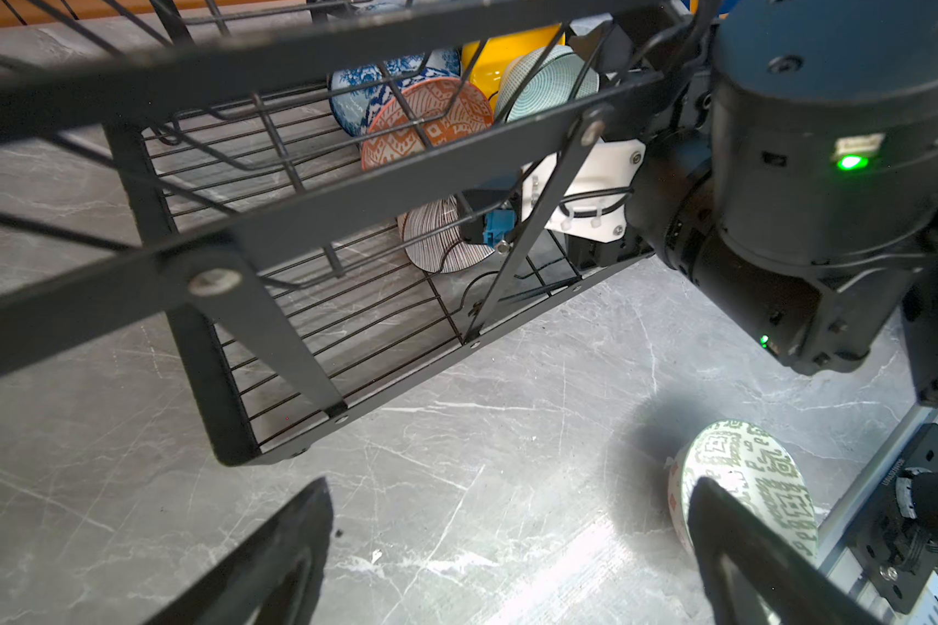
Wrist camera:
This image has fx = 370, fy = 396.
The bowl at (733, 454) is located 0.316 meters from the end effector's fingertips.
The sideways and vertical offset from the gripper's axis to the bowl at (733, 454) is 0.198 meters right and 0.181 meters down.
